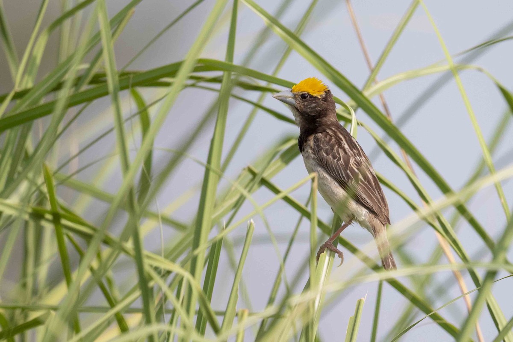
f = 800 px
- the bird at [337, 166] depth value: 18 in
